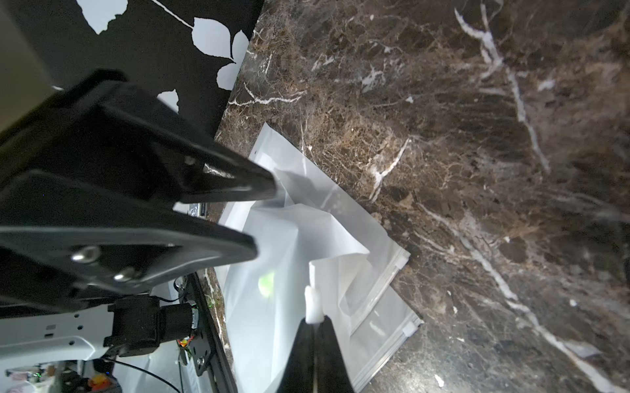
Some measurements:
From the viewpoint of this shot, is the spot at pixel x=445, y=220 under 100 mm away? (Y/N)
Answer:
N
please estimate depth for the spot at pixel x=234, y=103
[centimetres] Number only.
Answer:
51.4
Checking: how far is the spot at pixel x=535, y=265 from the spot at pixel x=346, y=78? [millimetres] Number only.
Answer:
266
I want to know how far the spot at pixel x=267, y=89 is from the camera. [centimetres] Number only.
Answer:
42.9
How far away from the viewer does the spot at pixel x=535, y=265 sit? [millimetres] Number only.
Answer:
151
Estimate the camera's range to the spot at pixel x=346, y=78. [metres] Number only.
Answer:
0.297
